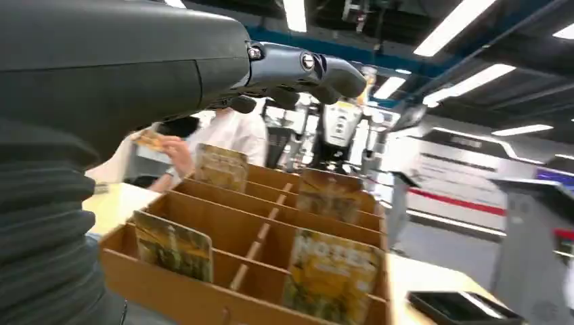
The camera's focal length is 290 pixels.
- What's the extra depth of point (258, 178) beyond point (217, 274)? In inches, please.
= 4.0
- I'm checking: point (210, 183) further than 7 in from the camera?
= Yes
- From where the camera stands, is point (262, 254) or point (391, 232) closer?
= point (262, 254)
